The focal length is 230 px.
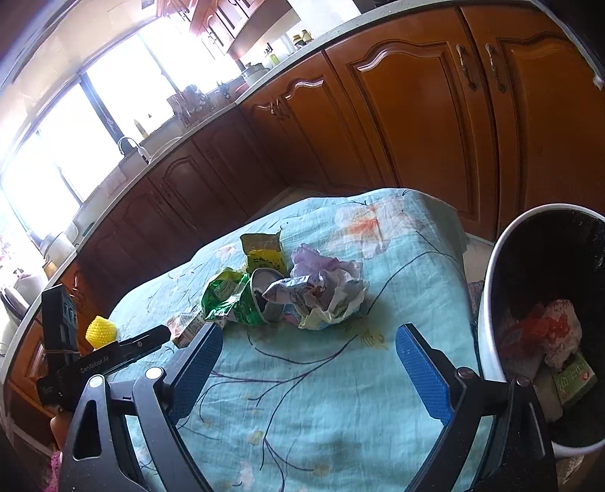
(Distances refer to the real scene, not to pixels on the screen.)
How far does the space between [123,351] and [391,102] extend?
749 mm

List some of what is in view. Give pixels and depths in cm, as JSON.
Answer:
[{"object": "bin", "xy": [488, 302], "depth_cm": 10.9}]

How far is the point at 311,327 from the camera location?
173 millimetres

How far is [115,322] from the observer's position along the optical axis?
47.3 centimetres

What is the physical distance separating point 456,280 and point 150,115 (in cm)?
217.7

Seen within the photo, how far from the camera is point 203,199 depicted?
1333 millimetres

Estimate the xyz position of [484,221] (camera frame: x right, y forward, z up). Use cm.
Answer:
(54.5, 55.3, 11.6)

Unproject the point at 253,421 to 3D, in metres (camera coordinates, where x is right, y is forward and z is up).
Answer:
(-0.043, 0.151, -0.131)

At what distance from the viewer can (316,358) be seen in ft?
0.555

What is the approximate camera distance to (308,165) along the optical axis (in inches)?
45.49

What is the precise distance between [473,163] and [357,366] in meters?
0.612

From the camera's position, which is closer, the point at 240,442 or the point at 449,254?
the point at 240,442

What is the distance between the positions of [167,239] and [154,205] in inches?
9.61

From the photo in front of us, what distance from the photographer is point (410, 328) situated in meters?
0.101

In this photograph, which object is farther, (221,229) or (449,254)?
(221,229)

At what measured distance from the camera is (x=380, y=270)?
19.7cm

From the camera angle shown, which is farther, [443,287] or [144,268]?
[144,268]

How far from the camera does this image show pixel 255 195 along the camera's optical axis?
148.6 centimetres
